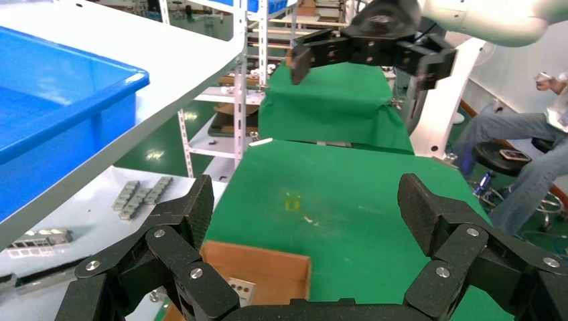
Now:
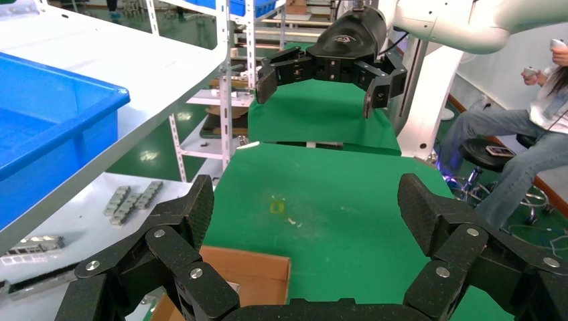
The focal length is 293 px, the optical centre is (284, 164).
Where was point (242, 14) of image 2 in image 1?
[255, 10]
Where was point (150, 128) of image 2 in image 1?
[165, 117]
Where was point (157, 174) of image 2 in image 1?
[165, 171]
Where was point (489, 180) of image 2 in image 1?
[501, 185]
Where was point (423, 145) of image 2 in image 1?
[435, 147]
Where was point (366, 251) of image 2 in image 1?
[387, 252]
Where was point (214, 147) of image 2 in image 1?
[222, 145]
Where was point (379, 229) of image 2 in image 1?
[400, 229]
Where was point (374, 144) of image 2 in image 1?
[386, 144]
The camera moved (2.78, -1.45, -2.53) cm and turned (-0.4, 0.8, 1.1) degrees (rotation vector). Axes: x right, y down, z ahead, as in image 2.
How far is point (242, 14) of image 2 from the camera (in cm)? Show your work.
In image 1: (255, 10)
Lens distortion: small
With the camera's turn undone = (255, 10) rotated by (0.4, -0.8, -1.1) degrees = (248, 8)
Parallax in x = 248 − 242 = 6 px, too small to triangulate
Depth by eye ≈ 129.7 cm
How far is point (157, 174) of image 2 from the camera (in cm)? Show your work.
In image 1: (165, 171)
Lens distortion: small
With the camera's turn undone = (165, 171) rotated by (0.4, -0.8, -1.1) degrees = (160, 171)
Parallax in x = 160 − 157 = 3 px, too small to triangulate
Depth by eye ≈ 207.2 cm
